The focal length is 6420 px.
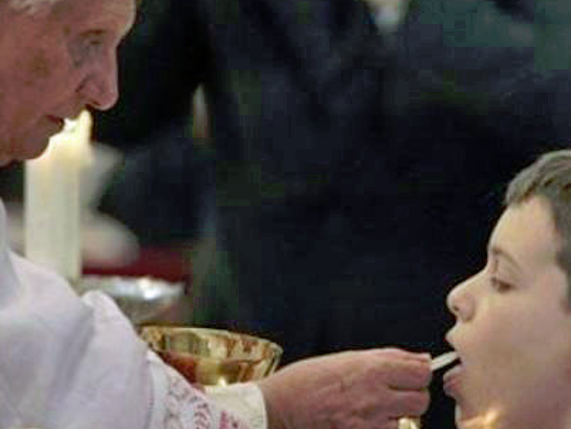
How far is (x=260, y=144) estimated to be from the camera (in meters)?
11.9

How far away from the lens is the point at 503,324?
7.25m

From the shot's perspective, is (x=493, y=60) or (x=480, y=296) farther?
(x=493, y=60)

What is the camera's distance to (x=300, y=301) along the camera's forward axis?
11661 mm

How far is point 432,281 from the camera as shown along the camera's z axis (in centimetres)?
1129

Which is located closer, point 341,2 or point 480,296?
point 480,296

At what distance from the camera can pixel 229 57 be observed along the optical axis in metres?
11.9

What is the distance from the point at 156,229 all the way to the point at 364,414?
20.8 feet

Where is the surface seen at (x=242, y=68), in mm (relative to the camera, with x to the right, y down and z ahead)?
(-80, -269, 11853)

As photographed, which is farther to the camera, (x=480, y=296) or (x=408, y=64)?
(x=408, y=64)

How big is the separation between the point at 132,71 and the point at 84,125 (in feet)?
11.2

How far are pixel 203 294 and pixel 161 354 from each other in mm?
4611

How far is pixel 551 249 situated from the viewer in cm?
726

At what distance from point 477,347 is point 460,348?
32mm

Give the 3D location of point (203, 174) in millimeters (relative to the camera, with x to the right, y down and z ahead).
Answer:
(-167, -83, 13148)

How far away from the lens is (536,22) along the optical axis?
38.0 feet

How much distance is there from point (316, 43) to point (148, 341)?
4217mm

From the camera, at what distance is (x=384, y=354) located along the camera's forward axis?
7.37 metres

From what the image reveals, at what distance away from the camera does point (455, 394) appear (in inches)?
286

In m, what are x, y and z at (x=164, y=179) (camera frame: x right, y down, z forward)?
(-0.25, -0.07, 13.37)

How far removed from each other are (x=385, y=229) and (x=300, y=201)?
0.23 m
